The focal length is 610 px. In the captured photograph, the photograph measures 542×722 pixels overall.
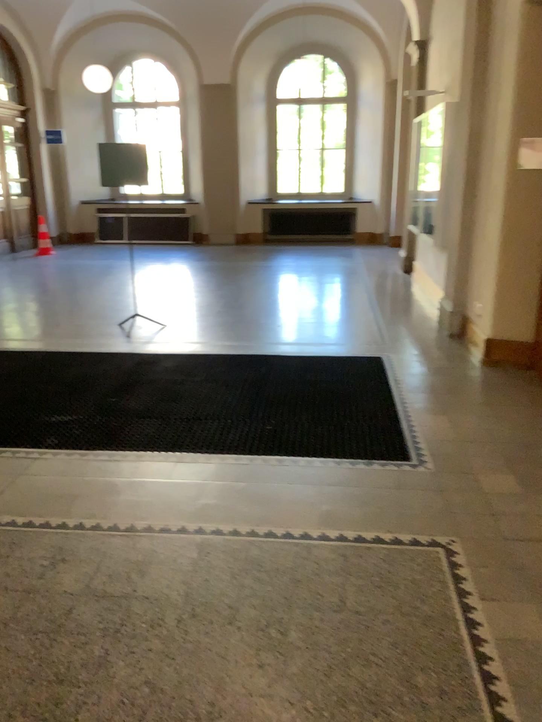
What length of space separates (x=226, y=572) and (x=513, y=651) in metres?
1.07

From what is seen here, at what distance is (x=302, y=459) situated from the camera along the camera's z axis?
3344 millimetres

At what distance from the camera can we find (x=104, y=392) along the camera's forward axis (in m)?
4.34

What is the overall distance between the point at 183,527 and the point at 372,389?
2079 mm

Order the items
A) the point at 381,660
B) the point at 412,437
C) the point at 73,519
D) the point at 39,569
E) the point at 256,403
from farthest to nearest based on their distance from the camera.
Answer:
the point at 256,403 > the point at 412,437 > the point at 73,519 > the point at 39,569 > the point at 381,660

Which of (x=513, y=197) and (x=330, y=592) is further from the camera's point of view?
(x=513, y=197)

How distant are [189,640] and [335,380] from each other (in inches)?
107

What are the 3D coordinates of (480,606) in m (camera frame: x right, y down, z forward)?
(0.77, 0.93, 2.21)

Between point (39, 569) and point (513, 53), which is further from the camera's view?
point (513, 53)

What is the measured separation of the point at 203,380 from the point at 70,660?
8.82 ft

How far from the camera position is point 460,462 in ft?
10.8

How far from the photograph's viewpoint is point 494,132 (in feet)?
15.5

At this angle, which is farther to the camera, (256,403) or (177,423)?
(256,403)

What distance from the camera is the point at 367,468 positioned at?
324cm

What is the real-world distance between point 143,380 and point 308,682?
9.78 ft

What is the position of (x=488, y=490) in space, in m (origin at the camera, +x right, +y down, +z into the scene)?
(1.09, 0.68, 3.01)

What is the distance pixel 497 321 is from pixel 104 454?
3.20m

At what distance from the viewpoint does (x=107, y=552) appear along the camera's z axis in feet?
8.36

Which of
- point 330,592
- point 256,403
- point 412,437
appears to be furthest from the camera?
point 256,403

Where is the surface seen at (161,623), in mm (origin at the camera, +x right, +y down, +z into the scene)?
(-386, 960, 2148)

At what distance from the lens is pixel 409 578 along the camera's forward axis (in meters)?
2.37

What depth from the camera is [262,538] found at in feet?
8.64

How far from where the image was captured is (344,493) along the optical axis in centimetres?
299
